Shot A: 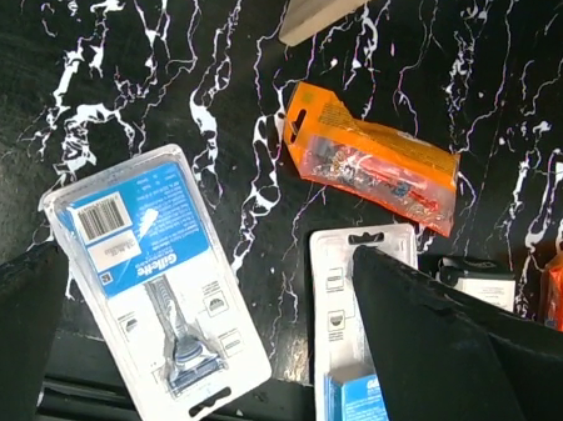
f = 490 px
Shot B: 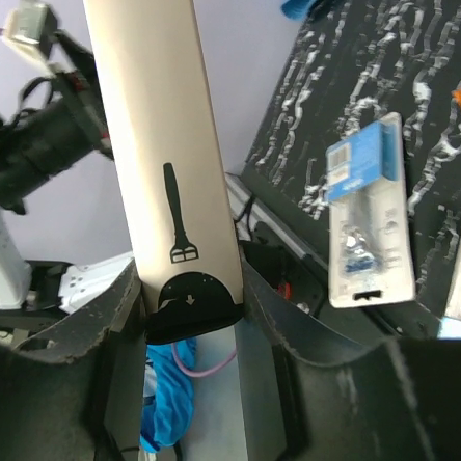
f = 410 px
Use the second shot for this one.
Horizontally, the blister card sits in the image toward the right.
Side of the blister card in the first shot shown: left.
